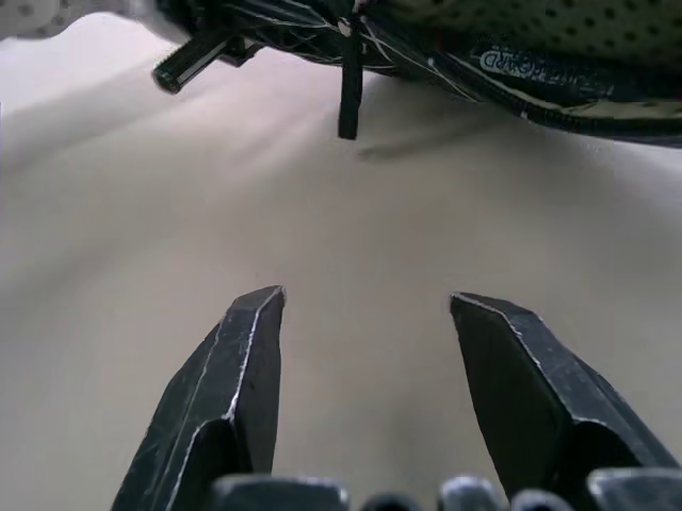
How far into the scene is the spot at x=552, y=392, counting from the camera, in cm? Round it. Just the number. 6
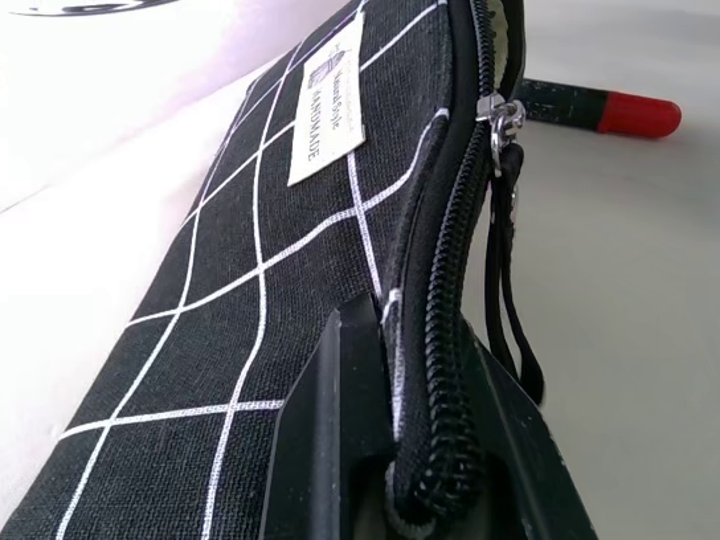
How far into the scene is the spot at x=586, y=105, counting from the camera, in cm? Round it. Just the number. 23
